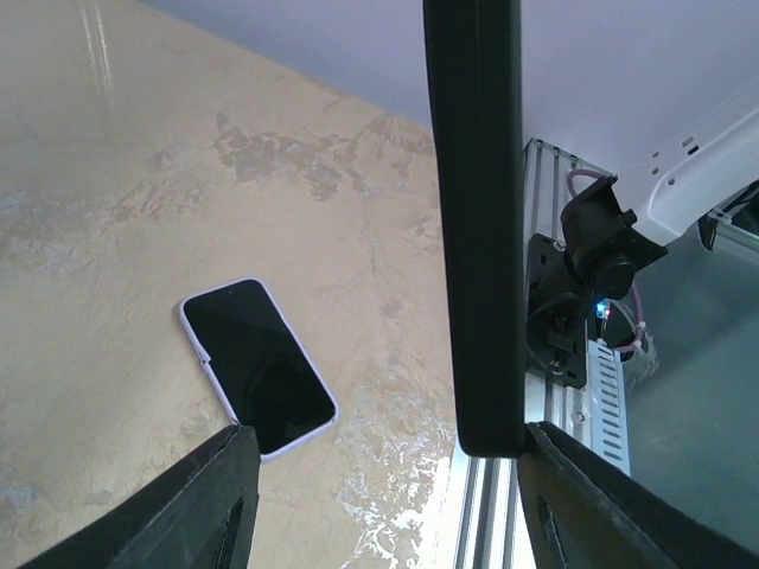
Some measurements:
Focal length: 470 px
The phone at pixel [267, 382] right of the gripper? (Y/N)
N
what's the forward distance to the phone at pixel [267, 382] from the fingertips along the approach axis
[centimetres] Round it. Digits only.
22
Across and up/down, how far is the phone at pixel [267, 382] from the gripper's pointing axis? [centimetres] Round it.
9 to the left and 15 down
